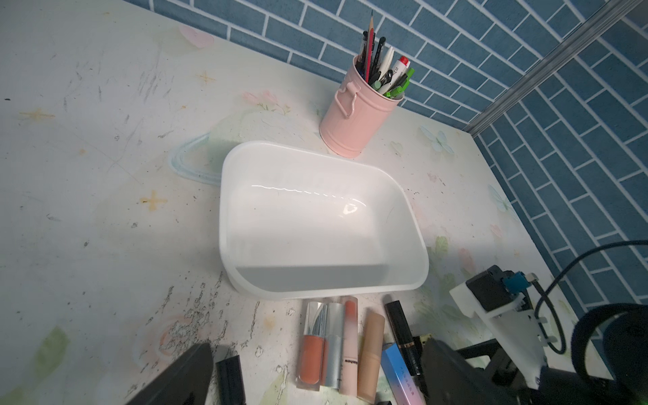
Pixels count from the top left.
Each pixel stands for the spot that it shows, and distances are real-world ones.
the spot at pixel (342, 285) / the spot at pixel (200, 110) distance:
11.7 inches
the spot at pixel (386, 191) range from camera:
13.4 inches
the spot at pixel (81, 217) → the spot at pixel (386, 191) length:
13.8 inches
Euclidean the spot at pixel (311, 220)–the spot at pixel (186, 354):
9.2 inches
